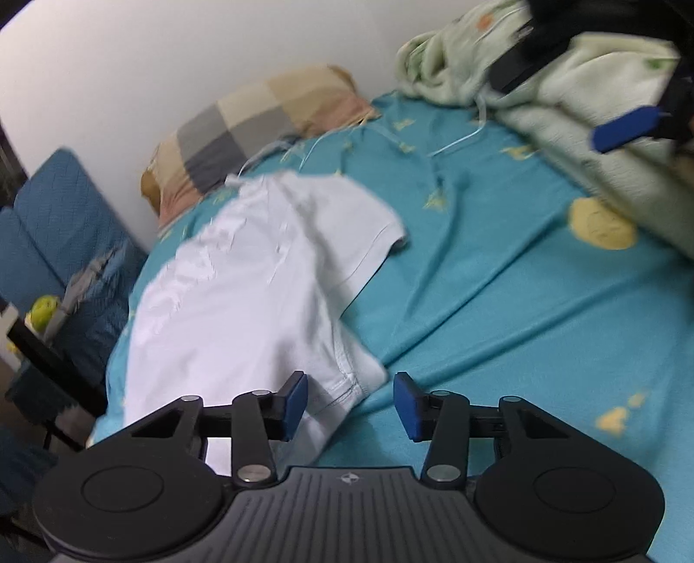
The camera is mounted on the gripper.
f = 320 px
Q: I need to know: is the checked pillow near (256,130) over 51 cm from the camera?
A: Yep
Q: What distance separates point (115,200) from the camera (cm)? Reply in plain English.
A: That's 98.6 cm.
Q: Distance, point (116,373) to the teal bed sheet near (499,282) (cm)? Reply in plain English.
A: 45.7 cm
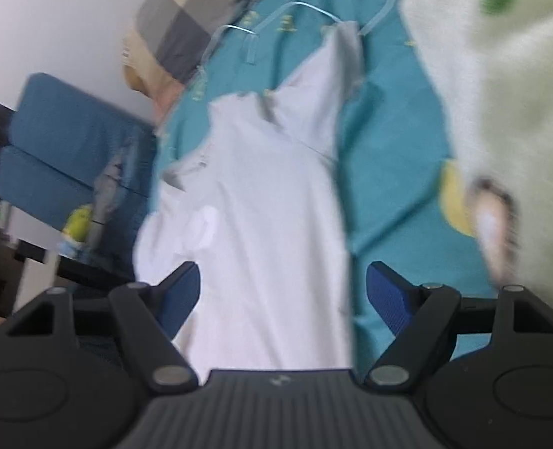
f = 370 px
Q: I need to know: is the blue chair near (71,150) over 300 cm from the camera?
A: Nope
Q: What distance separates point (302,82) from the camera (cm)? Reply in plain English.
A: That's 43.9 cm.
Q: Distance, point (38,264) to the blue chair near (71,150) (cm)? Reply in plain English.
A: 67.9 cm
